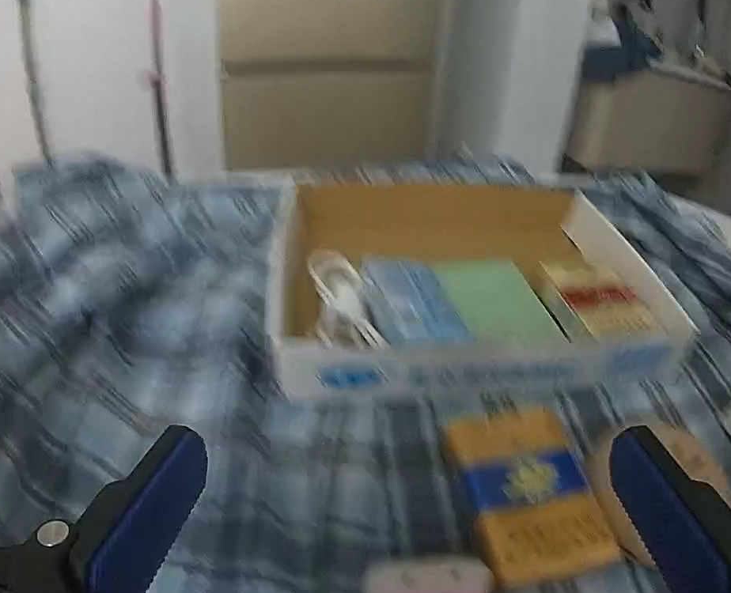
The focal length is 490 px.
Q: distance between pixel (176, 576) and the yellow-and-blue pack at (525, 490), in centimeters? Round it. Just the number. 15
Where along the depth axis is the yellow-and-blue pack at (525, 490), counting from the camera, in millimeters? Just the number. 185
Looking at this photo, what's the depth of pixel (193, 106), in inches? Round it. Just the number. 58
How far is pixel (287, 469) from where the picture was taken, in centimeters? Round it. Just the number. 21
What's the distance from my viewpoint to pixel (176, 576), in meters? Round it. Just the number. 0.16
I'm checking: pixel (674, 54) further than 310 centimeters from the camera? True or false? false
